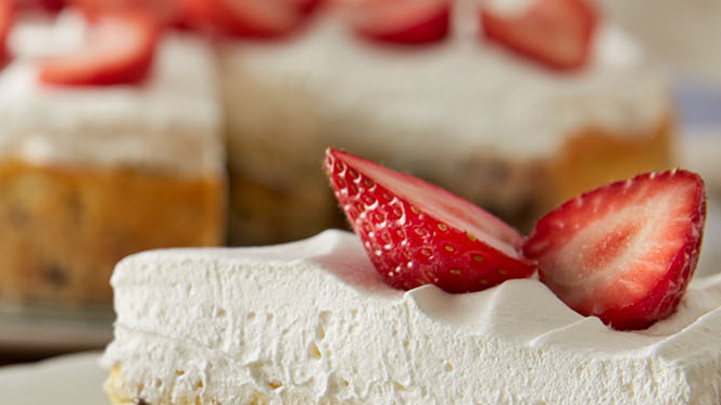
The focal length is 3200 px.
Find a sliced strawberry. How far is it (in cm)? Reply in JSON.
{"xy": [424, 229], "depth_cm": 52.6}
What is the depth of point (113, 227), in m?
0.744
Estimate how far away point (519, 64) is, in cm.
82.4
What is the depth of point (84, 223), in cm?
74.4
